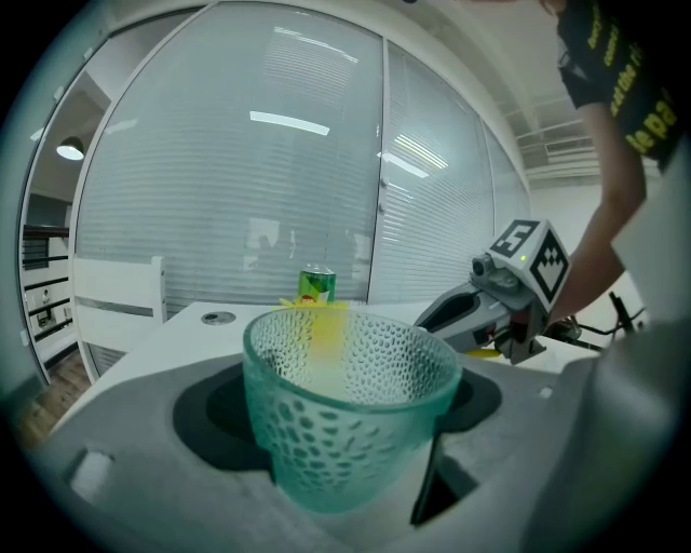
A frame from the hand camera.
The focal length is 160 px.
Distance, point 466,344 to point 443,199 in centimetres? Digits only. 80.5
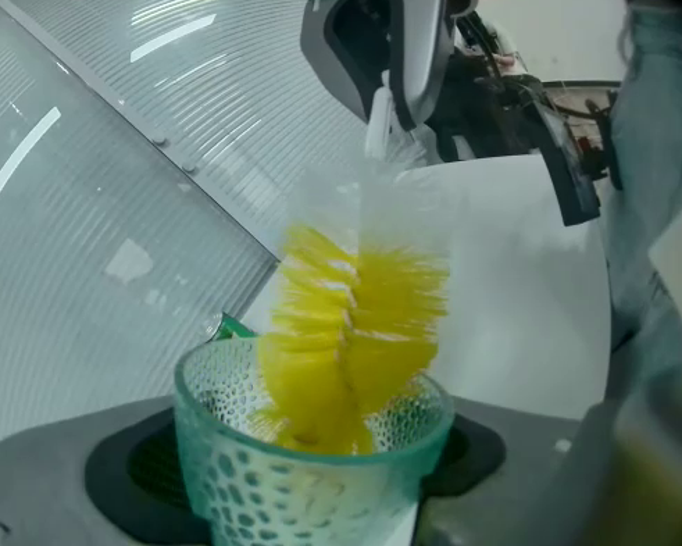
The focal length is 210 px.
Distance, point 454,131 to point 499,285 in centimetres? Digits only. 99.8
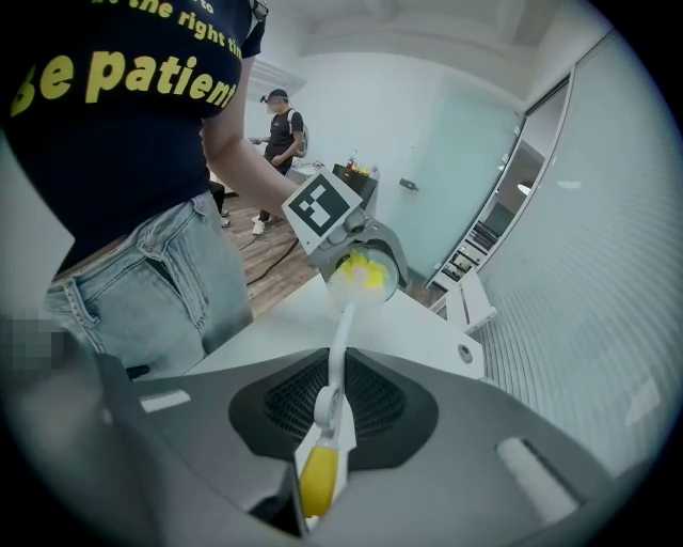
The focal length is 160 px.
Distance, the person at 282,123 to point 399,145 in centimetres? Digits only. 127.9
